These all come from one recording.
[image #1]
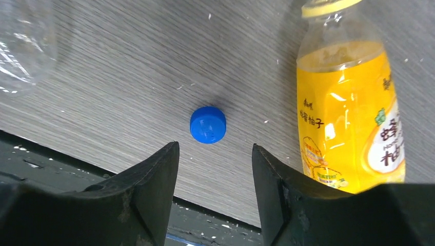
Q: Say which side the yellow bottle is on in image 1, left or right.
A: right
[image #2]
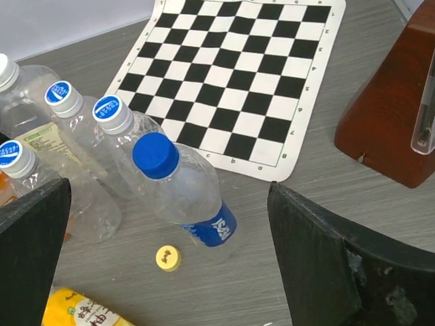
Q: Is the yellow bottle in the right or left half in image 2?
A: left
